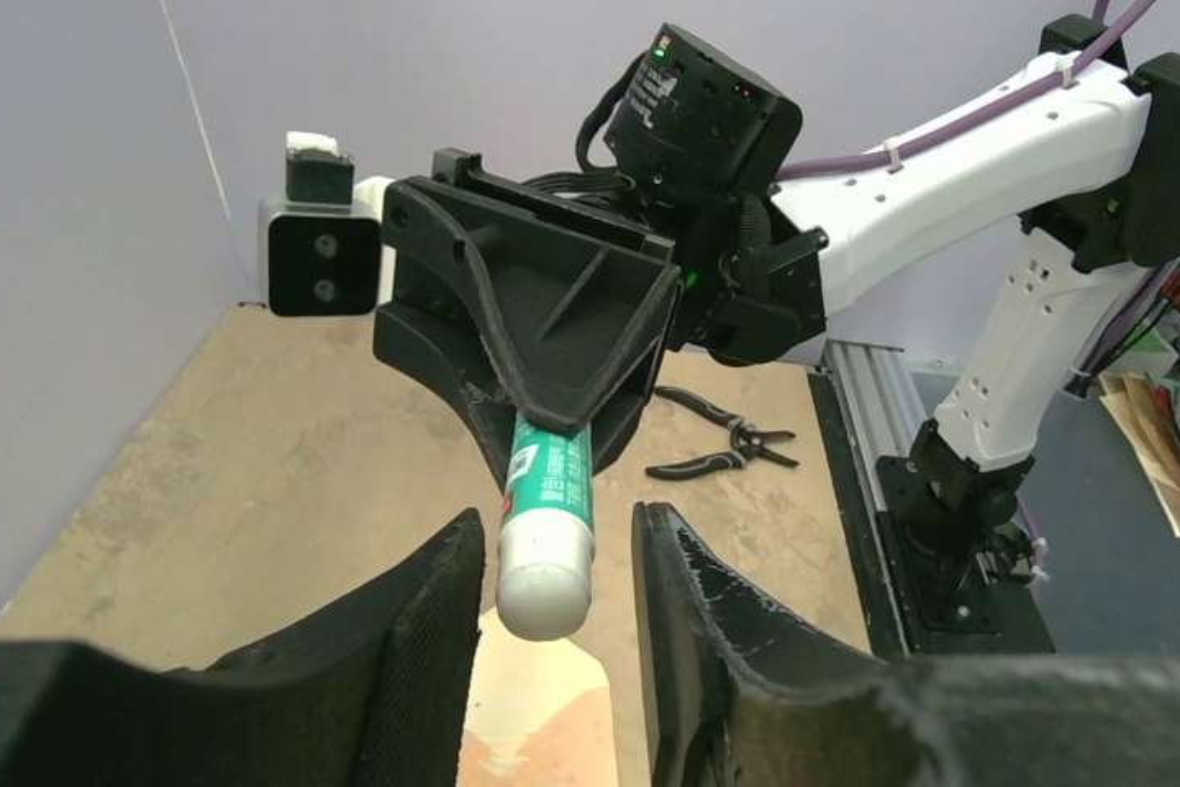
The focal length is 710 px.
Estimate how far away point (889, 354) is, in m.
0.88
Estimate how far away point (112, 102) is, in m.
0.63
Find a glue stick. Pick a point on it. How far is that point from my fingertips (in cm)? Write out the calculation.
Where the fingertips would meet: pixel (569, 515), depth: about 14.8 cm
Glue stick: pixel (546, 512), depth: about 14.0 cm
Ahead = object depth - fingertip depth = 14.0 - 14.8 = -0.8 cm
Right of the fingertips: about -0.4 cm
Down from the fingertips: about -0.2 cm
Total distance = sqrt(ahead^2 + right^2 + down^2) = sqrt((-0.8)^2 + (-0.4)^2 + (-0.2)^2) = 0.9 cm
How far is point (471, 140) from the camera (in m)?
0.73
